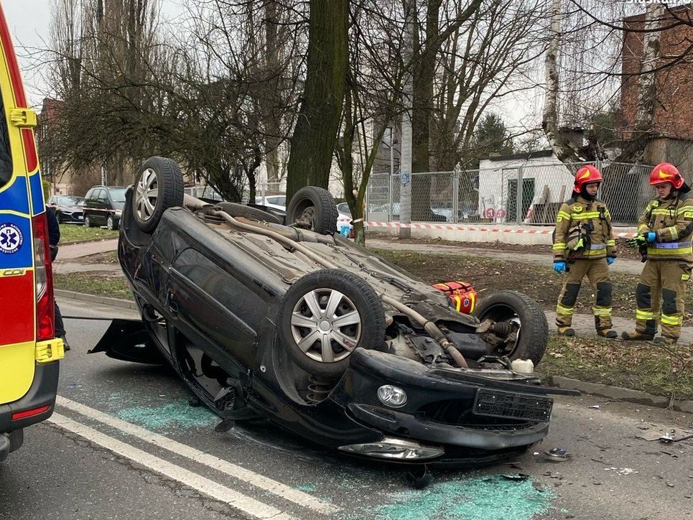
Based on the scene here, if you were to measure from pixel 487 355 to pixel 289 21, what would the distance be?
27.6 feet

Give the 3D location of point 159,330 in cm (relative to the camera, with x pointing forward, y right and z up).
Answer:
(537, -141, -53)

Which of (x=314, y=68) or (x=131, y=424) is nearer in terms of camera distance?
(x=131, y=424)

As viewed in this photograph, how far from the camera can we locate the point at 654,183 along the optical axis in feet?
23.4

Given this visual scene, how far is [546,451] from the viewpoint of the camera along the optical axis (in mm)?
4440

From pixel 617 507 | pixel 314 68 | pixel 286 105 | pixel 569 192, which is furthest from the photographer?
pixel 569 192

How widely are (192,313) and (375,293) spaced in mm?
1450

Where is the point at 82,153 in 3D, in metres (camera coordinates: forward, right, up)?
(13.58, -5.01, 2.02)

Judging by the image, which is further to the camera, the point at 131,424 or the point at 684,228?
the point at 684,228

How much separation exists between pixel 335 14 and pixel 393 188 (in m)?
13.4

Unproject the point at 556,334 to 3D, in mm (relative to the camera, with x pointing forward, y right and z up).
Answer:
(7542, 2245, -793)

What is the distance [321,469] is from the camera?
401 centimetres

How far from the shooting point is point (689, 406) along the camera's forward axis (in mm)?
5340

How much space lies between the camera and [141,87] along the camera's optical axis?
1254 cm

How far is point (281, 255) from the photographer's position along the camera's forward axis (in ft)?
15.8

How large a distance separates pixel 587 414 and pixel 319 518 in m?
2.81

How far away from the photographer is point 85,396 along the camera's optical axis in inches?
217

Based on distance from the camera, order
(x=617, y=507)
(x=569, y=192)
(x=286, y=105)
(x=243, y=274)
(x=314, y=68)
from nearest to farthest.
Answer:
1. (x=617, y=507)
2. (x=243, y=274)
3. (x=314, y=68)
4. (x=286, y=105)
5. (x=569, y=192)

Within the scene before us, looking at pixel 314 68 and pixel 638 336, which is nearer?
pixel 638 336

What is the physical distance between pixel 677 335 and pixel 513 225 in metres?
11.3

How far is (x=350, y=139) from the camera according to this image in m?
12.6

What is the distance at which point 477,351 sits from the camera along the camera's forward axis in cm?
429

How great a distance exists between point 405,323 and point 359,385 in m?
0.74
